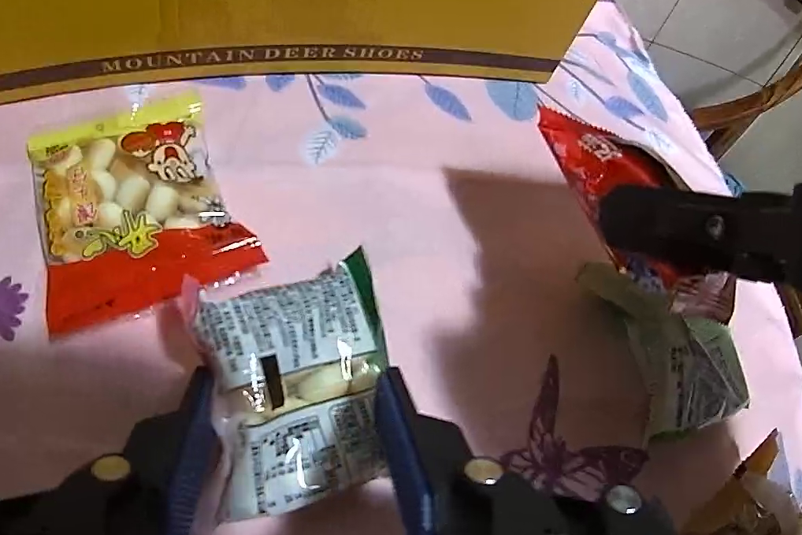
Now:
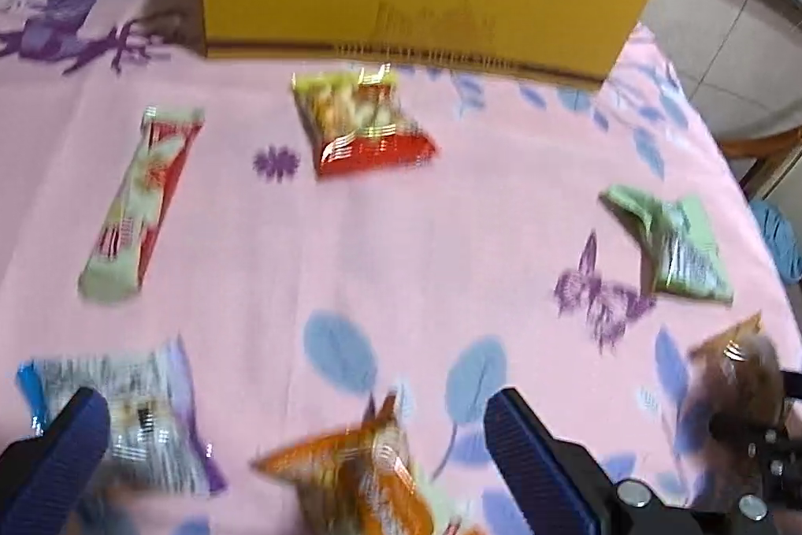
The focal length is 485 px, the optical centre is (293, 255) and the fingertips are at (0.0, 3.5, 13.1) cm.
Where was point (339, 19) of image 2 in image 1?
[98, 25]
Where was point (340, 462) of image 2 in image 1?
out of view
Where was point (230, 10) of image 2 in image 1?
out of view
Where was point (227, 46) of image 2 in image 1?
out of view
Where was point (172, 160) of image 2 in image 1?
out of view
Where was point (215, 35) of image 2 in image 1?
out of view
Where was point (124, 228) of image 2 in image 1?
out of view
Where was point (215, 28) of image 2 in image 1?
out of view
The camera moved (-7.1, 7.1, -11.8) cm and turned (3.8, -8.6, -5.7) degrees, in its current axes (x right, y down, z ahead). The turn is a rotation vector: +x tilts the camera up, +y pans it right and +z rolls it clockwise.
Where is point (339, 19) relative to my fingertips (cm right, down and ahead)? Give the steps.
In image 1: (98, 25)
Lens distortion: too large to triangulate
Estimated depth: about 29.2 cm
Right of the camera: about 3.0 cm
Down from the camera: about -15.5 cm
From the fingertips = (right, down, depth) - fingertips = (3.0, -15.5, 29.2) - (0.0, 3.5, 13.1) = (3.0, -19.0, 16.1) cm
Between the fingers? no
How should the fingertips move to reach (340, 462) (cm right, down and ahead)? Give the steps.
In image 1: out of view, so can't triangulate
Estimated depth: about 16.4 cm
Right of the camera: about 1.7 cm
Down from the camera: about 7.5 cm
From the fingertips = (right, down, depth) - fingertips = (1.7, 7.5, 16.4) - (0.0, 3.5, 13.1) = (1.7, 4.0, 3.3) cm
Between the fingers? no
